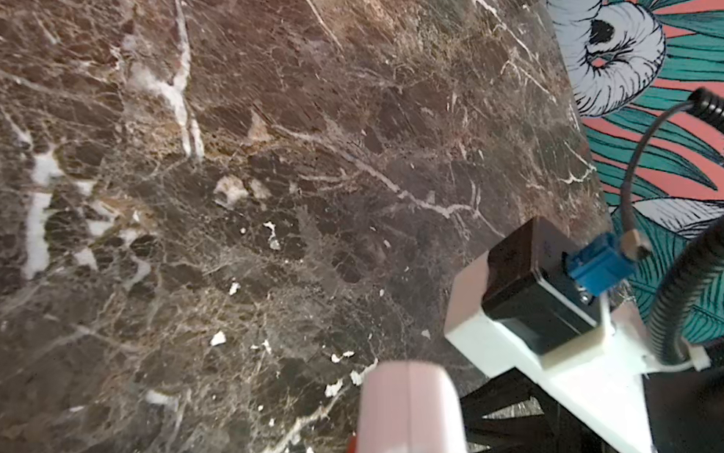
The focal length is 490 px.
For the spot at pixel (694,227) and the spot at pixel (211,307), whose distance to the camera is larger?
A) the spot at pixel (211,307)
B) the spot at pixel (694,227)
B
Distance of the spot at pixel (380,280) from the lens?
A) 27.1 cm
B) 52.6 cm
A
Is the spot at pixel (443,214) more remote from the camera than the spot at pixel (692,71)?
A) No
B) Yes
A
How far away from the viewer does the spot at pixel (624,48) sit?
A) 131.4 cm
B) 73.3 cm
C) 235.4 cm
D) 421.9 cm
B
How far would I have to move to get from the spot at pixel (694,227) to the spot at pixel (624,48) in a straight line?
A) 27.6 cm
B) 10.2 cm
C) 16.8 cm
A
